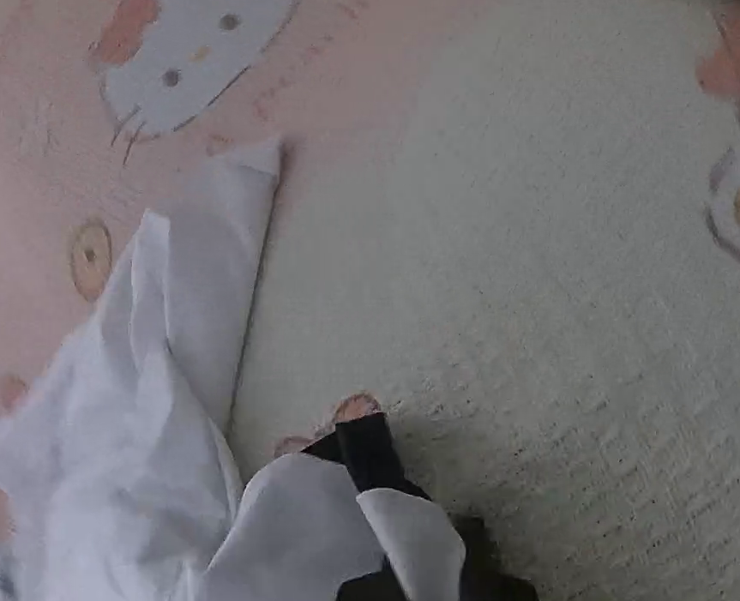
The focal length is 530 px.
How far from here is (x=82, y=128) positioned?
0.409 m

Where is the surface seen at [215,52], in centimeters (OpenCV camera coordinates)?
(-13.4, -21.1, 39.9)

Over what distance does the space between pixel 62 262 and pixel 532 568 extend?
46.0cm

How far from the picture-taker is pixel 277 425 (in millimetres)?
217

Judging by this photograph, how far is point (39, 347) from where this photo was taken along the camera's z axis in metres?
0.440

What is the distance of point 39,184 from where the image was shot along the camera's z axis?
16.38 inches

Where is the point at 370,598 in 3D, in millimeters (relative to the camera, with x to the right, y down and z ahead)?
(-1, 57, 91)

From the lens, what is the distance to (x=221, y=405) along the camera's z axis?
241 millimetres

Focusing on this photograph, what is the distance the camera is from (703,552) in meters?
0.093

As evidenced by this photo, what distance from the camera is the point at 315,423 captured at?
7.90 inches

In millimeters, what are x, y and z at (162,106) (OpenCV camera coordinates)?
(-179, -169, 406)

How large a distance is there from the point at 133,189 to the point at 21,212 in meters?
0.134

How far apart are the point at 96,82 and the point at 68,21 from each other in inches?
3.21

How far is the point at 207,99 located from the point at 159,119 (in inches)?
1.78

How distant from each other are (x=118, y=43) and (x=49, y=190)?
14.4 centimetres

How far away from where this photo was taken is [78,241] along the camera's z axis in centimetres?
42.0

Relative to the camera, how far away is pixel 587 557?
0.111 metres
